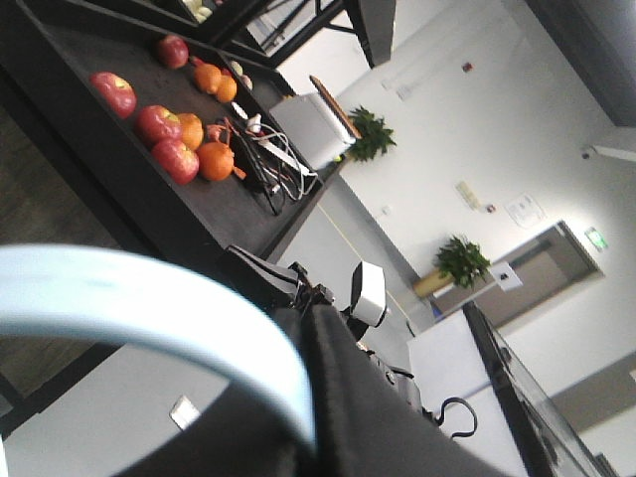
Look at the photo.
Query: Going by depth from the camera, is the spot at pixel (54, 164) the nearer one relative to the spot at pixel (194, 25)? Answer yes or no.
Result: yes
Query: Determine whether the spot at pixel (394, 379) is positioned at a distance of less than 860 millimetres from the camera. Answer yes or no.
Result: yes
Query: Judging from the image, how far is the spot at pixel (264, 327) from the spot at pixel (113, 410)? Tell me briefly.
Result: They're about 1711 millimetres apart.
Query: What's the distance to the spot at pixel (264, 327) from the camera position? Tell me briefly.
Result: Its depth is about 100 millimetres.
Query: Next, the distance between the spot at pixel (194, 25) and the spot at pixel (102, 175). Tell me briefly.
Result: Somewhere around 1256 millimetres.
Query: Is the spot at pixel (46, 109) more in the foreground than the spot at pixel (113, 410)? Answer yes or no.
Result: yes
